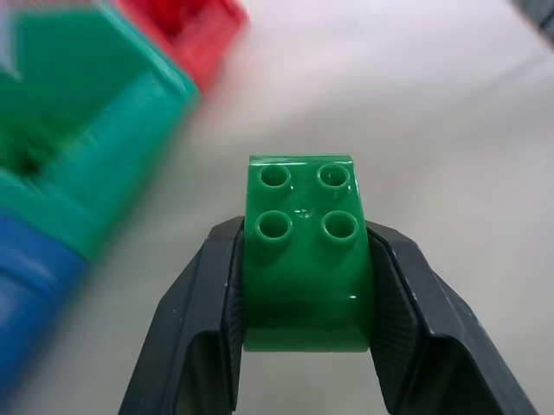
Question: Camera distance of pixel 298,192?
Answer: The depth is 8.9 centimeters.

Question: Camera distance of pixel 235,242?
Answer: The depth is 7.5 centimeters.

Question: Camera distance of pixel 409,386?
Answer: The depth is 6.1 centimeters.

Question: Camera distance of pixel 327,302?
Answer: The depth is 7.3 centimeters.

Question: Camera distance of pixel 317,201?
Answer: The depth is 8.7 centimeters.

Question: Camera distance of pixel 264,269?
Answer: The depth is 7.5 centimeters.

